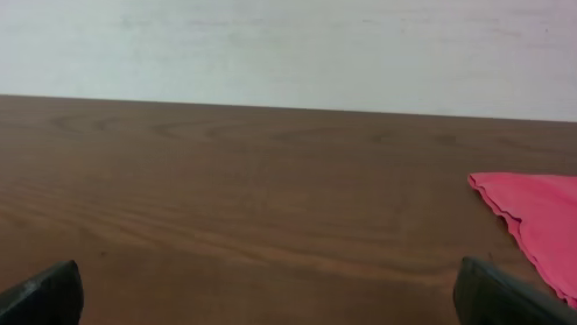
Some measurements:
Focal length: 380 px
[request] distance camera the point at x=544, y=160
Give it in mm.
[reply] 472
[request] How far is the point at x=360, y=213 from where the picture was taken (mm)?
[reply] 396
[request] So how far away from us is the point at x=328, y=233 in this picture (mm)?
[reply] 370
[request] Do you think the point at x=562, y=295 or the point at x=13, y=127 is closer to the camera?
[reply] point at x=562, y=295
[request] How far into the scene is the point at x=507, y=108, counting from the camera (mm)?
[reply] 570
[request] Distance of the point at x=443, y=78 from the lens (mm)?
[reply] 567
